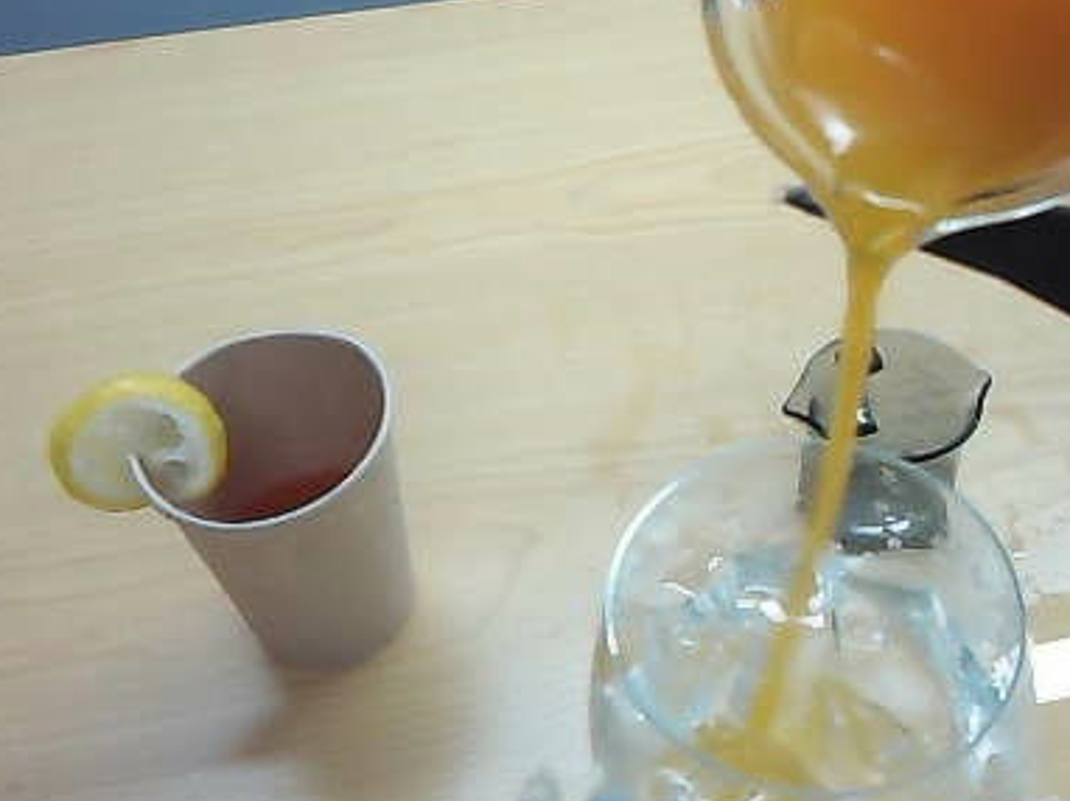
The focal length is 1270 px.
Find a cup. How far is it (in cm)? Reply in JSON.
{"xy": [298, 530], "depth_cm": 35.1}
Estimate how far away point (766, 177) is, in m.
0.594
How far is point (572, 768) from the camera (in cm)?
39.2
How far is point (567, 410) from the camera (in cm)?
49.5
